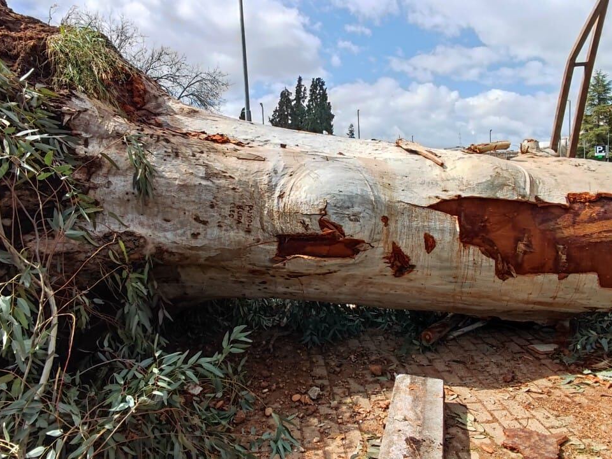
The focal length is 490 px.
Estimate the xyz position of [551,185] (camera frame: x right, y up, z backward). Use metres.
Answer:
(1.38, 0.25, -2.77)

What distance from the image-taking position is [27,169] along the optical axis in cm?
211

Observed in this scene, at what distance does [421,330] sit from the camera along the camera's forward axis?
332 cm

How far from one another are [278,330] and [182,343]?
2.19 feet

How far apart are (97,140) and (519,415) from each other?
8.11 ft

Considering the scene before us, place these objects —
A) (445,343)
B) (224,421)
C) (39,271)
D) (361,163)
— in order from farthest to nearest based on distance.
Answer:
(445,343), (361,163), (224,421), (39,271)

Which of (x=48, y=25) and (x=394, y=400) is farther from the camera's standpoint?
(x=48, y=25)

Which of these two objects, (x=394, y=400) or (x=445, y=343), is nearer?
(x=394, y=400)

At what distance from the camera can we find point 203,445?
205cm

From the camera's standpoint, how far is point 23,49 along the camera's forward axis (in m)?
2.64

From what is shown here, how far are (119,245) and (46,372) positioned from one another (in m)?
0.72

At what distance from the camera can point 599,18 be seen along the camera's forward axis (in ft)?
12.9

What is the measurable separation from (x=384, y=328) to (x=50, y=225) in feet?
7.34

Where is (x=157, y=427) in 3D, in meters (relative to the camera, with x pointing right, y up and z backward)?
(-0.62, -0.82, -2.03)

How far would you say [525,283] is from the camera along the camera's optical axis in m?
2.75

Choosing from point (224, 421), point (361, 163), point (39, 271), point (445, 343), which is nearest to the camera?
point (39, 271)

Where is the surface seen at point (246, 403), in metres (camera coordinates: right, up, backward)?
(-0.31, -0.89, -2.52)

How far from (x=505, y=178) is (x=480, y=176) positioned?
0.46 feet

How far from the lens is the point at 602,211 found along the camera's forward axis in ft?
8.94

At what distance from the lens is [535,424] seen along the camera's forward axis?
228cm

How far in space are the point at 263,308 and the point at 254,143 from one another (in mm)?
1312

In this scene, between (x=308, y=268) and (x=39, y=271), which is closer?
(x=39, y=271)

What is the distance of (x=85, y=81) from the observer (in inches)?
104
